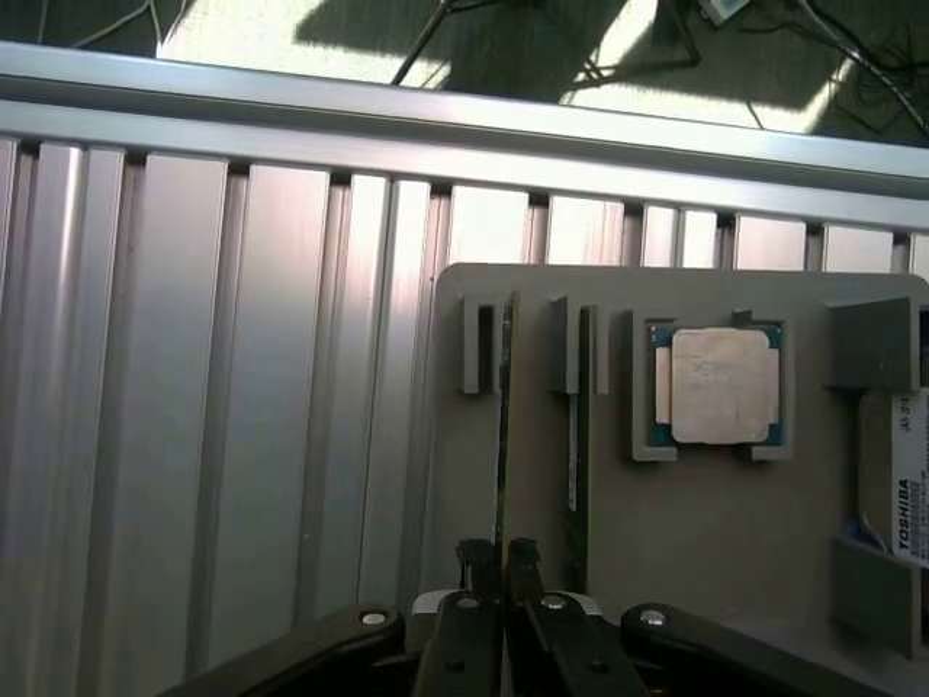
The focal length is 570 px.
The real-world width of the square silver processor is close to 2 in.
